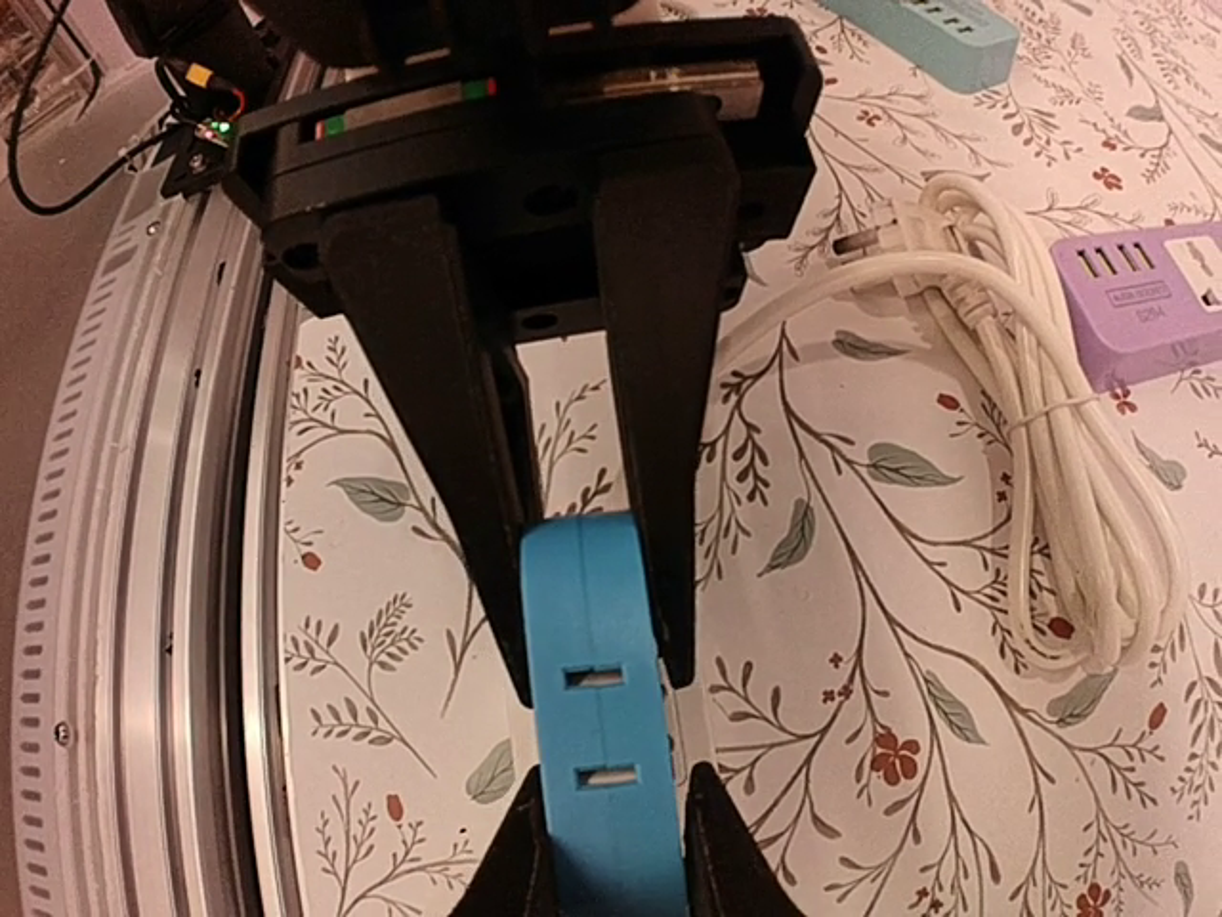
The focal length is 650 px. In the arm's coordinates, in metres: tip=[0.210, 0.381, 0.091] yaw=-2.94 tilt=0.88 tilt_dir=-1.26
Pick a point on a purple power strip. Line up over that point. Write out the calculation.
Purple power strip: at (1142, 291)
Going straight down, the gripper lands at: (621, 791)
Offset right in the picture: about 0.181 m
Offset up in the picture: about 0.130 m
Picture right, in the arm's axes = (cos(yaw), sin(yaw)) = (cos(-2.94), sin(-2.94)) = (-0.980, -0.200)
Picture up, in the arm's axes = (-sin(yaw), cos(yaw)) = (0.200, -0.980)
Move = offset right * picture right + offset up * picture up = 0.181 * (-0.980, -0.200) + 0.130 * (0.200, -0.980) = (-0.151, -0.164) m
Goal = tip + move = (0.210, 0.381) + (-0.151, -0.164) = (0.059, 0.217) m
Length of the move = sqrt((-0.151)^2 + (-0.164)^2) = 0.223 m
Lined up to begin with (within 0.02 m)? 0.223 >= 0.02, so no
